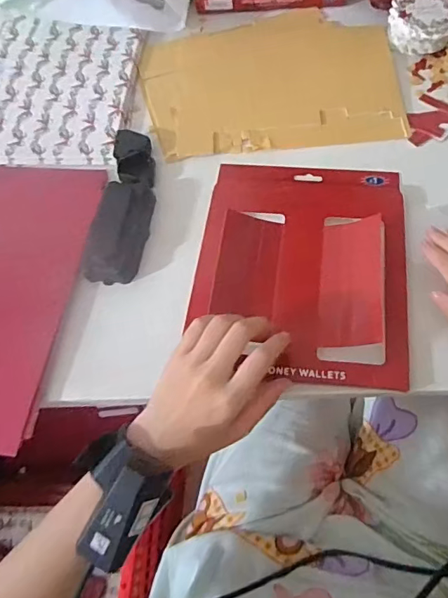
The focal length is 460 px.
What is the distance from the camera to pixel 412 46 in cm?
52.3

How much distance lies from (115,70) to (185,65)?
0.083 m

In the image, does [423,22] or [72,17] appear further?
[72,17]

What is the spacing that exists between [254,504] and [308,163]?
36.4 centimetres

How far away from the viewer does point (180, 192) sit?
1.648 feet

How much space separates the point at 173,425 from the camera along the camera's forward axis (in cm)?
35.3

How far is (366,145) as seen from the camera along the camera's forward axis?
0.489 m

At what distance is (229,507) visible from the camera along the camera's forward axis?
49.3cm

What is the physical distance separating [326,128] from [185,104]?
6.65 inches

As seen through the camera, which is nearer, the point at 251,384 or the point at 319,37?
the point at 251,384

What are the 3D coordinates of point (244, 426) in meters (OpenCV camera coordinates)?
(0.019, 0.097, 0.364)

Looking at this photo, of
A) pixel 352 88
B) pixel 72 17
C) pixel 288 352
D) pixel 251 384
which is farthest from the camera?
pixel 72 17

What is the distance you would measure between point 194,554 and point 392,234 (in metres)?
0.372

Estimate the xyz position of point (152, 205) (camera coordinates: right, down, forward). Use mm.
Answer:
(-70, -99, 494)

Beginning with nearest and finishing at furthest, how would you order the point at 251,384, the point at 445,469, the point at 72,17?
the point at 251,384
the point at 445,469
the point at 72,17

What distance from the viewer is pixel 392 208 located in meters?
0.440

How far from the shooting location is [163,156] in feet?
1.713

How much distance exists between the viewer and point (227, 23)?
605mm

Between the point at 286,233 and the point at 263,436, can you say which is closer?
the point at 286,233

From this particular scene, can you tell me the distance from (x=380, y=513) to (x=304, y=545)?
8.4 cm

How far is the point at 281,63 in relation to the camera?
0.543m

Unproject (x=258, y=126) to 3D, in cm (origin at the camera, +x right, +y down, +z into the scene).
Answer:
(4.3, -19.8, 51.9)

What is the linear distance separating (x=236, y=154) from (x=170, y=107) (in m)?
0.104
